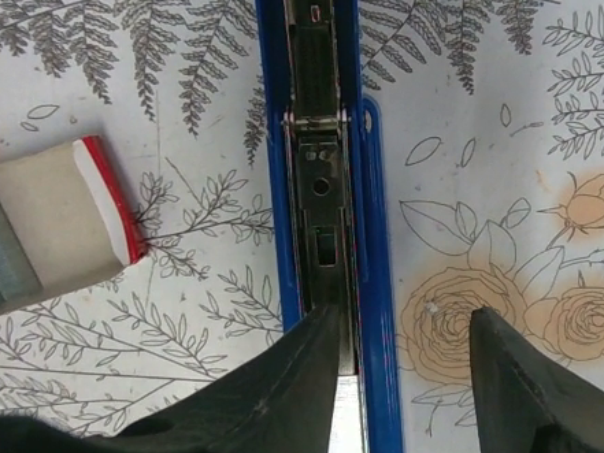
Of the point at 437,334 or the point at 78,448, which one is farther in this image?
the point at 437,334

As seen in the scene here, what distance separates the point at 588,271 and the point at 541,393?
0.353 ft

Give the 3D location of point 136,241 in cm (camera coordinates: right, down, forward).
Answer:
(-4.7, 0.5, 18.3)

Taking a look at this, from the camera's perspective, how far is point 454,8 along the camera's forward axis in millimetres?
163

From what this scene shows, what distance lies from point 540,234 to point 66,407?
0.534 feet

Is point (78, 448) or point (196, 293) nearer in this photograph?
point (78, 448)

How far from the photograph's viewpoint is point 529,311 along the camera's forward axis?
0.180m

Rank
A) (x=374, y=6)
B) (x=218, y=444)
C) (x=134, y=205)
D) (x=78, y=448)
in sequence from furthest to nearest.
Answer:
1. (x=134, y=205)
2. (x=374, y=6)
3. (x=218, y=444)
4. (x=78, y=448)

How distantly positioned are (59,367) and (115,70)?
0.314 ft

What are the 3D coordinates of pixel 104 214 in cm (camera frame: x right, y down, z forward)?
(-5.7, -0.3, 18.7)

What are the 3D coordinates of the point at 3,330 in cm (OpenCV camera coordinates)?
(-9.2, 3.3, 20.2)

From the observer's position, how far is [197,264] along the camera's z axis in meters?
0.190

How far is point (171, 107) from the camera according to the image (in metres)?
0.179

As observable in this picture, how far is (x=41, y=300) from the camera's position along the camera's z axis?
0.614ft

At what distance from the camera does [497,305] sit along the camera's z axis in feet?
0.594

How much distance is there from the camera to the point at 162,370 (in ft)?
0.654

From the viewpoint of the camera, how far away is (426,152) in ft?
0.567

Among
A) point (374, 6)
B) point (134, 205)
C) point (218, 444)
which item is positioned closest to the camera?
point (218, 444)

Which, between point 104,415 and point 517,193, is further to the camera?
point 104,415

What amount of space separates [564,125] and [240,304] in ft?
0.371

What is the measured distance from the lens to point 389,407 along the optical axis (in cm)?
17.8

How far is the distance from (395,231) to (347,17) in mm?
66

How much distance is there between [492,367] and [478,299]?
8.1 cm
